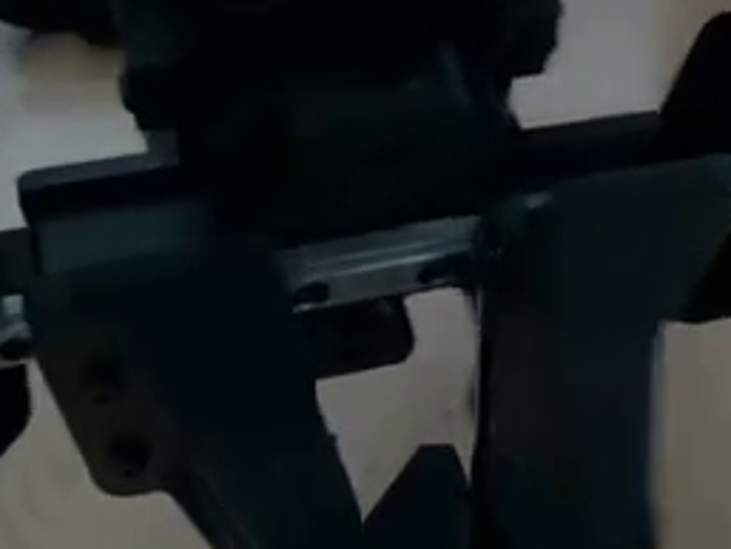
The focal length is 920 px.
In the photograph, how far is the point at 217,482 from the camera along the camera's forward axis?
0.107 meters

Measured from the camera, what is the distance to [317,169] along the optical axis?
12.9 centimetres

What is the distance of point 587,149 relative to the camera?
139 mm

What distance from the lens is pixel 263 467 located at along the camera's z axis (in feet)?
0.355

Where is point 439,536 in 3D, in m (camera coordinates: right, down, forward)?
(0.006, 0.023, 0.079)

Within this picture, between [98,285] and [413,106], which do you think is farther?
[413,106]

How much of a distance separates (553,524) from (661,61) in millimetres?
271

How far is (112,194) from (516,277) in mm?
56

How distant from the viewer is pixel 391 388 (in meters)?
0.248

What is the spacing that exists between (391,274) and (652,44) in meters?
0.234

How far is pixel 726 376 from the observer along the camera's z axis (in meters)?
0.226

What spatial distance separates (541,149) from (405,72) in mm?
23

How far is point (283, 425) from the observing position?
0.110 metres

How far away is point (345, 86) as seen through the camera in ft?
0.429

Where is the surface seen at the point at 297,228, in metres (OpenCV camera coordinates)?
(-0.010, -0.006, 0.130)

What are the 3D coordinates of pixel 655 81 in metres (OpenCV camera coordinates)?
(0.097, -0.064, 0.314)

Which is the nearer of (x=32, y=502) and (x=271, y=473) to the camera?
(x=271, y=473)

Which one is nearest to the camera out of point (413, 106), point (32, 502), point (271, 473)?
point (271, 473)

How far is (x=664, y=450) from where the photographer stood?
21.5 centimetres

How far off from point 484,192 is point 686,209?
28mm

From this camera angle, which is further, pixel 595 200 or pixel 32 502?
pixel 32 502

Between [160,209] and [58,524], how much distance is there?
148mm

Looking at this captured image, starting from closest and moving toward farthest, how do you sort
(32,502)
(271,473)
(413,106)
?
(271,473) < (413,106) < (32,502)
